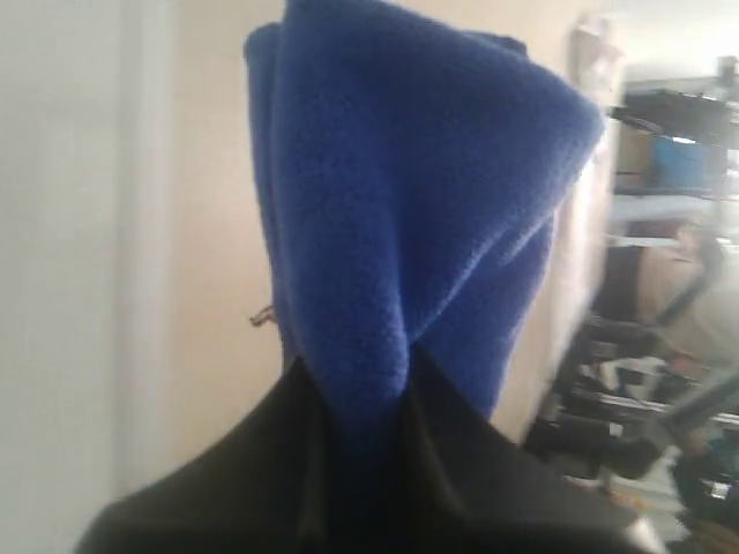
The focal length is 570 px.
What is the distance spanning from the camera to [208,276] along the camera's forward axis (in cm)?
22.3

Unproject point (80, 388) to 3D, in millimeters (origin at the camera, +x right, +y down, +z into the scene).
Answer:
(-89, 43, 179)

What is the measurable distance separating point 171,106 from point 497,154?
0.460 ft

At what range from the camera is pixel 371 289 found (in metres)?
0.097

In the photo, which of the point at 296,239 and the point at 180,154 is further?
the point at 180,154

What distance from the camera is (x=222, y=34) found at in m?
0.224

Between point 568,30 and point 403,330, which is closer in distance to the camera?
point 403,330

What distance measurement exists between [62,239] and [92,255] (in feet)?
0.037

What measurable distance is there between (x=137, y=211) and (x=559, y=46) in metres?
0.765

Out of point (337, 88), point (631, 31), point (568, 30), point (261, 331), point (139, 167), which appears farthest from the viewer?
point (631, 31)

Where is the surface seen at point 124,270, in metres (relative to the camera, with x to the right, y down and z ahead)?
(-0.081, 0.006, 0.190)

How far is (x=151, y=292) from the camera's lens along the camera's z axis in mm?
200

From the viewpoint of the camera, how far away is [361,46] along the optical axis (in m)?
0.097

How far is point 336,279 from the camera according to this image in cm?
9.6

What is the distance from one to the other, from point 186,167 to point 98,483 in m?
0.110

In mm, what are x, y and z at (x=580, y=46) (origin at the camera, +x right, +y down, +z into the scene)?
(338, -325, 911)

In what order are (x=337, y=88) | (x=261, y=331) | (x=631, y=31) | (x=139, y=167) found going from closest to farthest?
(x=337, y=88)
(x=139, y=167)
(x=261, y=331)
(x=631, y=31)

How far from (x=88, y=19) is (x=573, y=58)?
0.868m

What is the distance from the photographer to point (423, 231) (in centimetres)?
10.5

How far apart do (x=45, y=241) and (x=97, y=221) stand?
1.8cm

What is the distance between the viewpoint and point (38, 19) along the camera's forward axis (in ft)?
0.525

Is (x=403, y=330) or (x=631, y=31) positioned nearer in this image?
(x=403, y=330)

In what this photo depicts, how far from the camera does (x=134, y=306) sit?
194 mm
